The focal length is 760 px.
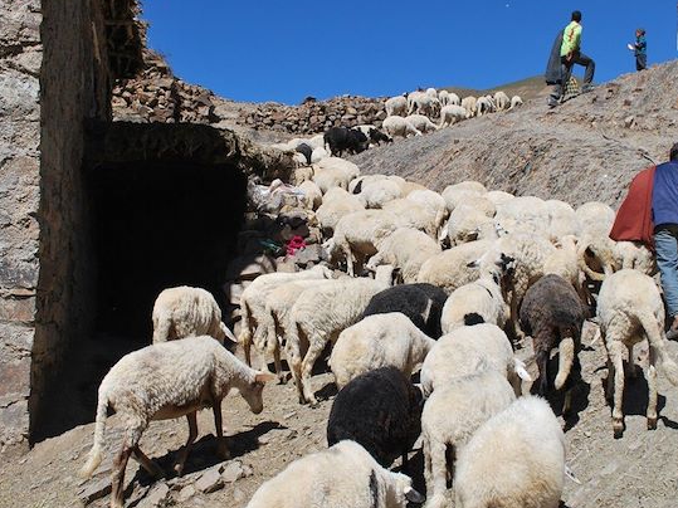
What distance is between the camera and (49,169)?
24.7 ft

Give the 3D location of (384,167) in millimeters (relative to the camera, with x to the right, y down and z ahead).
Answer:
(1090, -2070, 18282)

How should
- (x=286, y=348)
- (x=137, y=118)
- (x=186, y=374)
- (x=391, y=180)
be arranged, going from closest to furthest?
(x=186, y=374) < (x=286, y=348) < (x=391, y=180) < (x=137, y=118)

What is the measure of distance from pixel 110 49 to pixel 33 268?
365 inches

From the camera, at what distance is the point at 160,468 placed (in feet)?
20.0

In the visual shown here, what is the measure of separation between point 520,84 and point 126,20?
53.6 meters

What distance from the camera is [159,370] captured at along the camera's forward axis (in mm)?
5859

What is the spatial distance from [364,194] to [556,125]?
491 centimetres

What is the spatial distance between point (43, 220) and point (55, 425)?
1.95 m

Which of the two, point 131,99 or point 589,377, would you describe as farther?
point 131,99

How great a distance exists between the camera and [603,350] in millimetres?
7201

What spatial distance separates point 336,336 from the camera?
773 centimetres

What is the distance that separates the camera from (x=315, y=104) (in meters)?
29.0

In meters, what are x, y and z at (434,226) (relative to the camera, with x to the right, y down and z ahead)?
(1.39, -0.39, 11.05)

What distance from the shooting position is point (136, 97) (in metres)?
22.8

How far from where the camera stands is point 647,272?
787cm

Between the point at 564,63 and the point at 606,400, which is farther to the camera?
the point at 564,63

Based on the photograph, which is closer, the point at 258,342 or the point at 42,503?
the point at 42,503

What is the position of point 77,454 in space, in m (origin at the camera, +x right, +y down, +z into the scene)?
(-2.31, 1.77, 6.83)

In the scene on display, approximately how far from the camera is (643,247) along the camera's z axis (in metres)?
7.85

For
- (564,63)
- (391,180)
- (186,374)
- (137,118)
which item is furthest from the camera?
(137,118)

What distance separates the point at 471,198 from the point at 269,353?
437cm

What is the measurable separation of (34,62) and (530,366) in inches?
210
